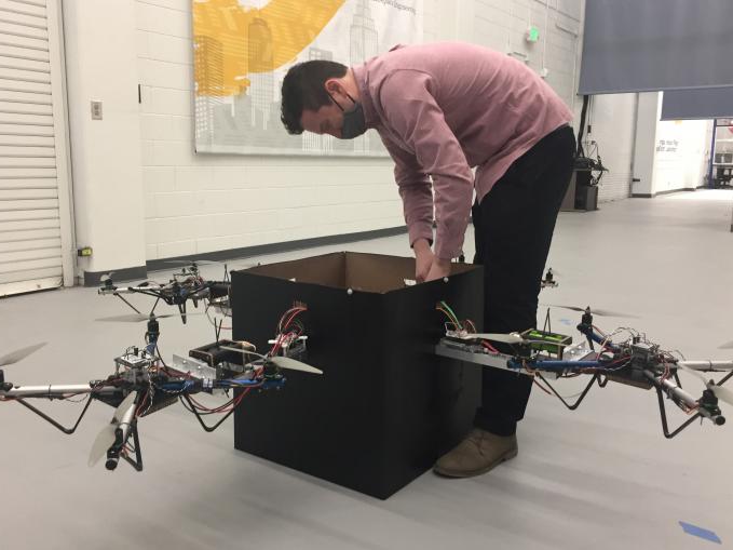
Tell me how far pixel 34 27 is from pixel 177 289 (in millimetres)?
2342

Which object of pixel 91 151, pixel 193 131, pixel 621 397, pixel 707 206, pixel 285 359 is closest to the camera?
pixel 285 359

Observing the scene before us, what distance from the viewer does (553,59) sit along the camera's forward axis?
9085mm

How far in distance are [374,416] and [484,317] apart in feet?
1.57

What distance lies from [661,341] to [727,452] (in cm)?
107

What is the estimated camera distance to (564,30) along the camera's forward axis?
366 inches

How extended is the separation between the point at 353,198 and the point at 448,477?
14.4ft

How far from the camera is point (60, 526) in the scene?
1.27m

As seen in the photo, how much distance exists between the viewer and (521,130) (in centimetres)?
153

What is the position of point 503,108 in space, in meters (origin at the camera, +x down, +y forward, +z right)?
(-0.40, 1.52, 0.33)

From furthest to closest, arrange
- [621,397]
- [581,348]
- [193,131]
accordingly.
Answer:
[193,131]
[621,397]
[581,348]

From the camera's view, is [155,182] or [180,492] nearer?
[180,492]

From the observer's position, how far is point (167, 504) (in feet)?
4.48

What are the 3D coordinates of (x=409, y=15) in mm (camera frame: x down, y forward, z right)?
(-2494, 6000, 415)

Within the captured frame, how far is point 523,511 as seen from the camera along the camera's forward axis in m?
1.36

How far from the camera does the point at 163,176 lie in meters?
4.03

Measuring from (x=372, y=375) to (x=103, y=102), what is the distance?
2.91 metres

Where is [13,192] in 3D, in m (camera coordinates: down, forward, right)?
(-0.45, 3.37, -1.93)

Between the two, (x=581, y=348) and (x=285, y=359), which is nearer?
(x=285, y=359)

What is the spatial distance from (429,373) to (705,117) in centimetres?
1404

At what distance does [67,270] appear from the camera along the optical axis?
11.9ft

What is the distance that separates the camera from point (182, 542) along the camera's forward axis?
122cm

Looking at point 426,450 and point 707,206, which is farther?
point 707,206
